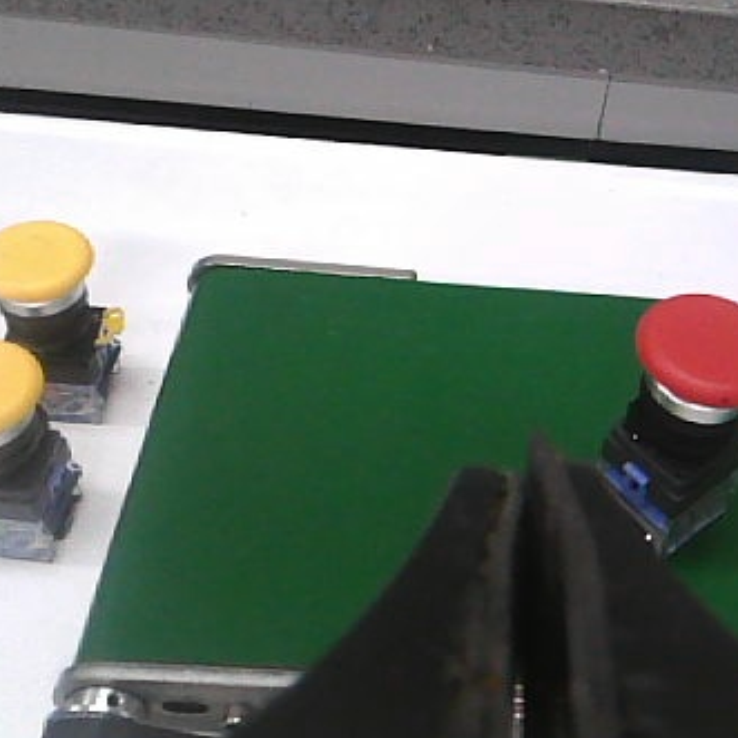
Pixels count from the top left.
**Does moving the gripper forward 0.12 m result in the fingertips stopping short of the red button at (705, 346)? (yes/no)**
yes

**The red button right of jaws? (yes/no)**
yes

